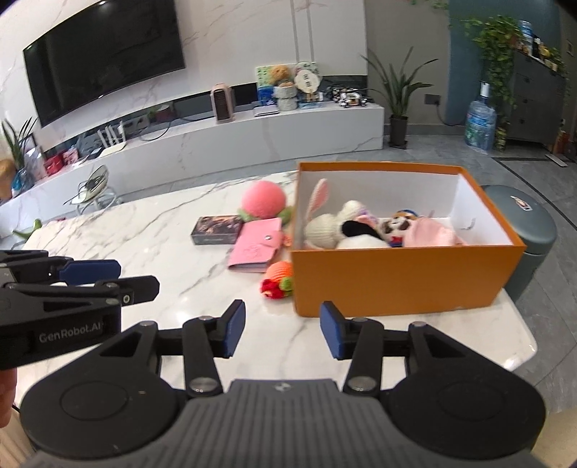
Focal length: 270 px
Looking at this photo, is the white TV bench at x=216, y=144 or the open orange box at x=397, y=277 farther from where the picture was taken?
Options: the open orange box | the white TV bench
the white TV bench

How much more remote from the camera is the point at x=391, y=140 than the small orange-and-red knitted toy at x=278, y=279?
Options: 426 mm | 239 mm | 762 mm | 1363 mm
1363 mm

Along the viewing direction, how far away is the pink wallet at x=256, y=248?
Options: 109 mm | 418 mm | 56 mm | 214 mm
418 mm

What depth would a depth sensor at the camera report for the point at x=339, y=270?
Options: 278 mm | 498 mm | 155 mm | 87 mm
278 mm

how far away is the dark card box at x=216, y=225 from the camera in this shot
Options: 476 mm | 52 mm | 228 mm | 109 mm
476 mm

How far away from the viewer does the point at x=93, y=366 sit?
Options: 37 mm | 18 mm | 54 mm | 26 mm
54 mm

So how far away from us is the point at x=57, y=189 in this picture?
Options: 387 mm | 749 mm | 1450 mm
1450 mm

how far away is the point at x=171, y=33 from the camera in this shot
Options: 1140 mm | 650 mm
1140 mm

